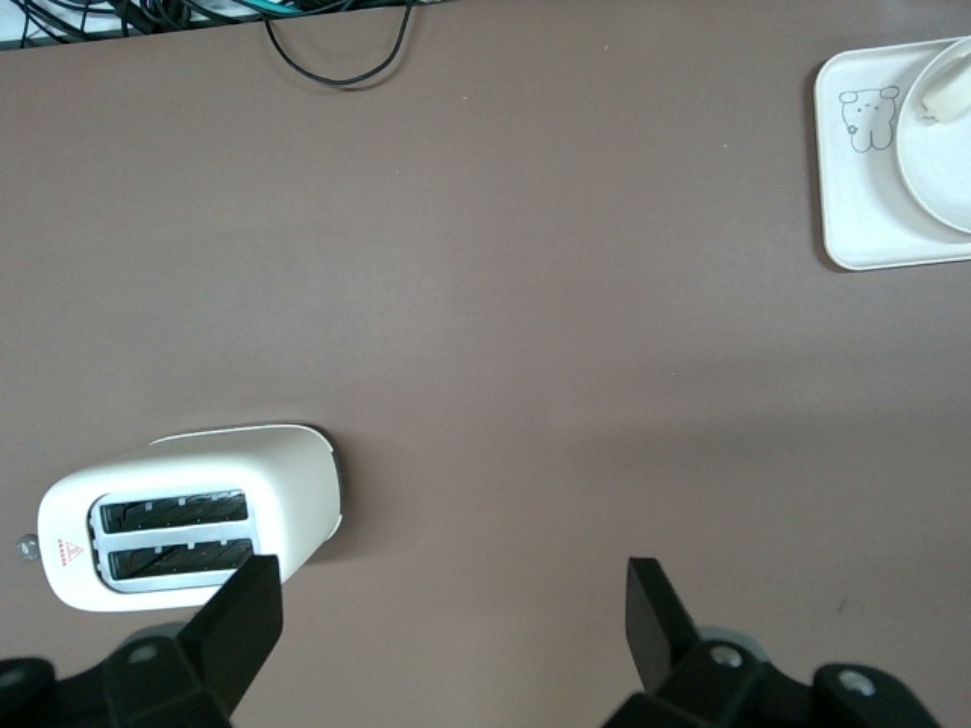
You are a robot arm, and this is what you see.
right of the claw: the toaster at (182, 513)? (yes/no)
no
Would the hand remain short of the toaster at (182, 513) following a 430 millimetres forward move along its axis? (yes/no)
no
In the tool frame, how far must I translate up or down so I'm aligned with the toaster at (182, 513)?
down 94 millimetres
